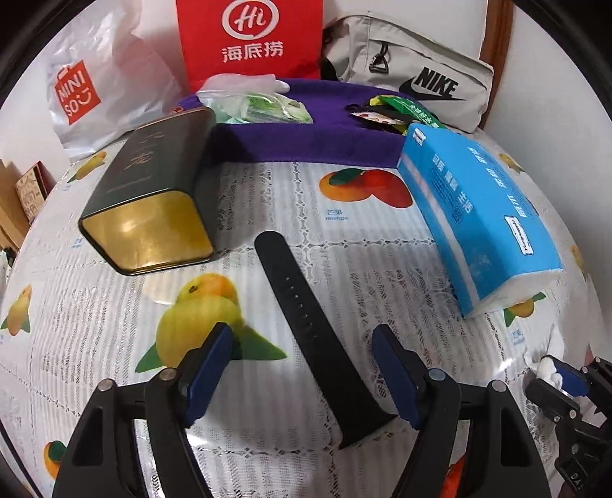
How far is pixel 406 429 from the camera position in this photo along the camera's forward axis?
0.092 m

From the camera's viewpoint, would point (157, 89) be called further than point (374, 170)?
Yes

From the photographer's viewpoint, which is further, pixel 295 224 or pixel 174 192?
pixel 295 224

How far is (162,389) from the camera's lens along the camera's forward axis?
60mm

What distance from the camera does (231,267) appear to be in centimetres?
14.4

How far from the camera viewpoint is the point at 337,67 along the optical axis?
303mm

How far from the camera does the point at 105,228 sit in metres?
0.097

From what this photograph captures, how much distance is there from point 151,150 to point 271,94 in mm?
173

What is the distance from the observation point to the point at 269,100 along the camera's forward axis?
192 millimetres

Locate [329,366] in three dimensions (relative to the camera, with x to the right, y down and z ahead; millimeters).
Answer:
(14, 51, 112)

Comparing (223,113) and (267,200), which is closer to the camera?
(267,200)

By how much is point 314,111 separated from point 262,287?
0.271m

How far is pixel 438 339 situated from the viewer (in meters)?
0.119

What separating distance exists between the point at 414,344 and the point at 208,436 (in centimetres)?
12.2

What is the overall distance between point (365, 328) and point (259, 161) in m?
0.173

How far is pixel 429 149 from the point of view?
0.145 meters

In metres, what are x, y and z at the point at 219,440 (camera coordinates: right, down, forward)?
(-0.041, 0.086, 0.088)

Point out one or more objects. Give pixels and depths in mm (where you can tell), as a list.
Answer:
- Miniso bag [87, 95]
- red paper bag [248, 38]
- black rubber strap [302, 313]: 128 mm
- Nike pouch [413, 76]
- purple towel [306, 133]: 185 mm
- blue tissue pack [477, 222]: 107 mm
